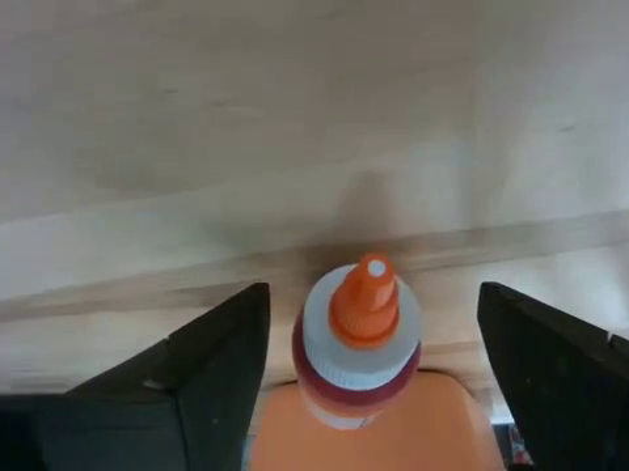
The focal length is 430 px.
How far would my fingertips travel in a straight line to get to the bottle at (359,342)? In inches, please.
Roughly 0.8 in.
